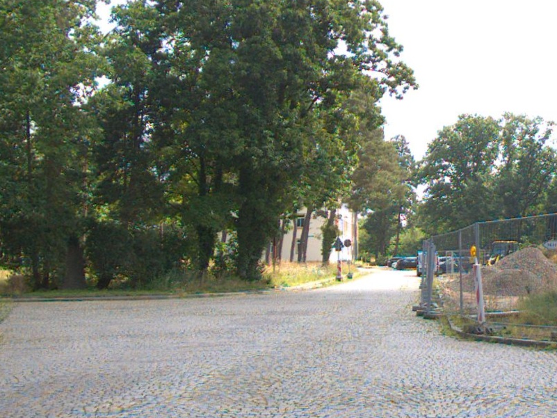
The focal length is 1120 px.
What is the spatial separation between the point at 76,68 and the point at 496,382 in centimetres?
3346

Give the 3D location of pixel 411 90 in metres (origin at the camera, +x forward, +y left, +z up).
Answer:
(57.80, -6.85, 5.85)

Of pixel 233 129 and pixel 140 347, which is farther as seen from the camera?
pixel 233 129

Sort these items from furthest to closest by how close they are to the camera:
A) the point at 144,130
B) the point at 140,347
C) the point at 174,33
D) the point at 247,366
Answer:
the point at 174,33 → the point at 144,130 → the point at 140,347 → the point at 247,366

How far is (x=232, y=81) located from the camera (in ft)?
189

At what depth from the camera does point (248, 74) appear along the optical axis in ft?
175

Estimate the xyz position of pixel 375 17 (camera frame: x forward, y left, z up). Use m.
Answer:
(59.26, -5.10, 9.59)

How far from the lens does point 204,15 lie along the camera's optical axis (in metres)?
54.3

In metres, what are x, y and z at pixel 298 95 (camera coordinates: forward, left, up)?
(50.96, -0.94, 4.84)

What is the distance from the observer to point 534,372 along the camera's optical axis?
14.0 m

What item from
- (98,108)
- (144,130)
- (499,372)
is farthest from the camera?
(144,130)

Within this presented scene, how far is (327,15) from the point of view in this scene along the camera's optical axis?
171 feet

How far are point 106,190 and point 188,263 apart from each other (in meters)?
5.86

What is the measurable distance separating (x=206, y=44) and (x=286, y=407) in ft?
162

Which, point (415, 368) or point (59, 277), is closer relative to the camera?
point (415, 368)

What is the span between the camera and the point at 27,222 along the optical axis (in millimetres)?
50607

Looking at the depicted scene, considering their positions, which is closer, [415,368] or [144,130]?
[415,368]

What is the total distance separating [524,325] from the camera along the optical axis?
71.3 ft

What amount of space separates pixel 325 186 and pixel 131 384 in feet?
154

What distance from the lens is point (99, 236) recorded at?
52.4 m

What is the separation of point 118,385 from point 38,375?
2.07 meters

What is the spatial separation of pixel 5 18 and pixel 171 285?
1294 cm

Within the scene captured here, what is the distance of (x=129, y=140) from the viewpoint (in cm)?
5306
